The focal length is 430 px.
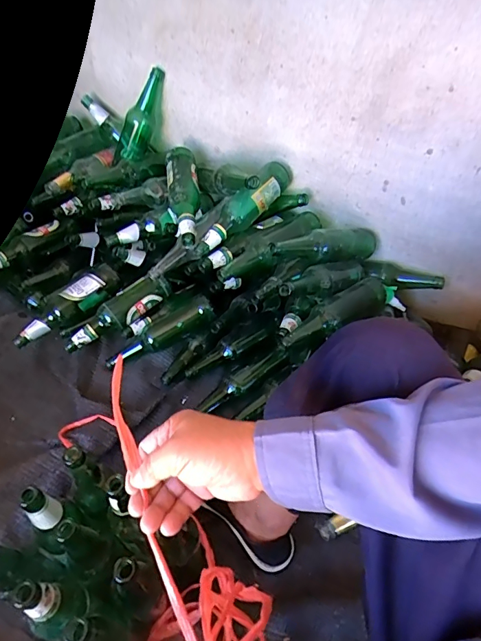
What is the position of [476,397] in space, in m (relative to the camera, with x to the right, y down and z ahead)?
(0.186, 0.060, 0.338)

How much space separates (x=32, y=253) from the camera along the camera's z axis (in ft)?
3.313

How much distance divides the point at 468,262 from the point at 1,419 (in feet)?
3.191

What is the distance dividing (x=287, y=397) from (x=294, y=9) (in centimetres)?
63.8

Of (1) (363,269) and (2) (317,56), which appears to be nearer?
(2) (317,56)

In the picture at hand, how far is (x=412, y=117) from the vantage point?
0.732 m

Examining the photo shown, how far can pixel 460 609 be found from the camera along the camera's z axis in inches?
14.09

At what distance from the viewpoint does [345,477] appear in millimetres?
340

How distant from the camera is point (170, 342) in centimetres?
92.5

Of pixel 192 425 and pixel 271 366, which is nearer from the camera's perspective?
pixel 192 425

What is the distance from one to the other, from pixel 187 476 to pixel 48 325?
0.697 meters

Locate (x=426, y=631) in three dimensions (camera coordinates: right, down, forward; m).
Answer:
(0.159, 0.265, 0.365)

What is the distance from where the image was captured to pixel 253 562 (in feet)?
2.320

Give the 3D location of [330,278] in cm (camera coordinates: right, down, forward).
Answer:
(17.2, -8.0, 82.1)

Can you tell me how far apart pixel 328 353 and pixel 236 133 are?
0.644 metres

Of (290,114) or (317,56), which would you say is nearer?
(317,56)

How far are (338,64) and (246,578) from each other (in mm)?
878

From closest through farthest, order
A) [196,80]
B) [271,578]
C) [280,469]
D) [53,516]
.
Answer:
[280,469], [53,516], [271,578], [196,80]

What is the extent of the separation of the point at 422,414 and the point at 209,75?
2.614ft

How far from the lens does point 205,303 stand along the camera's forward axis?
91.3 cm

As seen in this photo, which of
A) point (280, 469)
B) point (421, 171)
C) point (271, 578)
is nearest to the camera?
point (280, 469)

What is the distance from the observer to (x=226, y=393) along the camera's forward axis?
850 millimetres

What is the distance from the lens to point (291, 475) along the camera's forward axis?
34.7 cm
